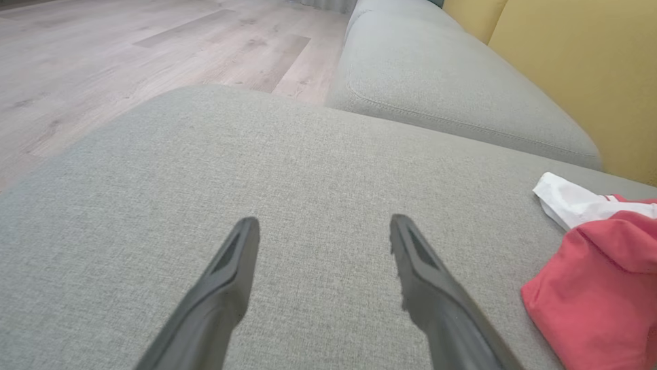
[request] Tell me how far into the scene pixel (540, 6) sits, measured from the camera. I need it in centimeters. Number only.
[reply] 112.9
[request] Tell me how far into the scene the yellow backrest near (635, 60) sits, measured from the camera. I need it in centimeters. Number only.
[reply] 68.4
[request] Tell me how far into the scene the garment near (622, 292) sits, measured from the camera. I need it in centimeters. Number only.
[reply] 20.4
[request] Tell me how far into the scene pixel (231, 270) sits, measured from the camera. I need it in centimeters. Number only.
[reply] 8.1
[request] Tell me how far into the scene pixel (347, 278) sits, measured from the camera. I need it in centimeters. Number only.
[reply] 21.8
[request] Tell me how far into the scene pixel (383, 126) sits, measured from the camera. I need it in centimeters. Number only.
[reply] 43.1
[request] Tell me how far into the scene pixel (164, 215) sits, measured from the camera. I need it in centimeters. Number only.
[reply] 23.6
